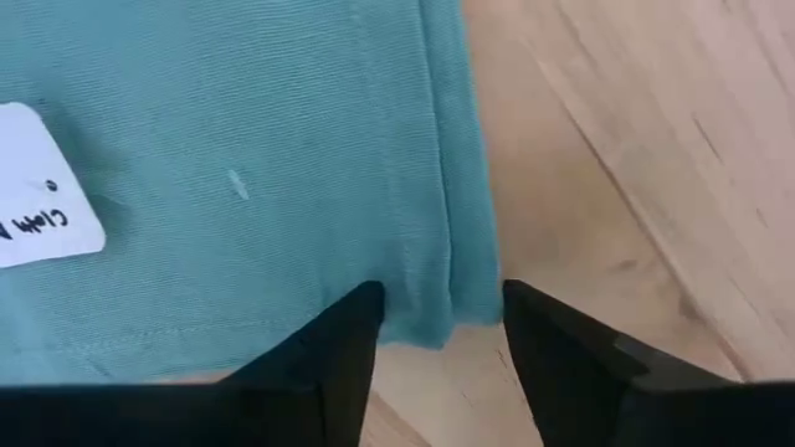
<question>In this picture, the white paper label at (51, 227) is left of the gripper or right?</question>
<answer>Left.</answer>
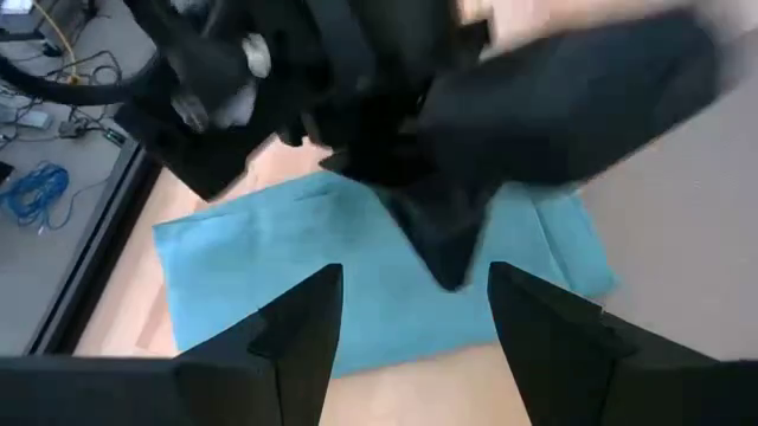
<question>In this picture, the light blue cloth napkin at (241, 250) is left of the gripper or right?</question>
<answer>Left.</answer>
